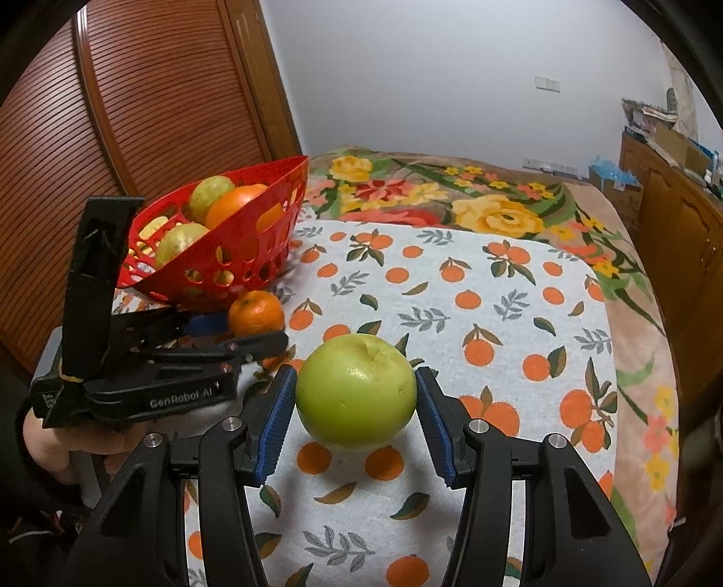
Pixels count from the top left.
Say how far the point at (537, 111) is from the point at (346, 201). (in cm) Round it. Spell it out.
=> One hundred fifty-three centimetres
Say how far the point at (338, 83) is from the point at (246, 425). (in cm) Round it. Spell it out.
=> Two hundred twenty-eight centimetres
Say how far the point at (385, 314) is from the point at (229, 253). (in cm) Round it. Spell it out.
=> Twelve centimetres
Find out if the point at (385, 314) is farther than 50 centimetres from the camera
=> No
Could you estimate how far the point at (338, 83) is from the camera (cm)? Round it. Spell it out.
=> One hundred sixty-three centimetres
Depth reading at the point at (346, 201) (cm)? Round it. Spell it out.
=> One hundred one centimetres
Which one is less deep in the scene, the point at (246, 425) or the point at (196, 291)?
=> The point at (246, 425)
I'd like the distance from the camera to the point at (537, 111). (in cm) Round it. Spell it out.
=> One hundred twenty-one centimetres
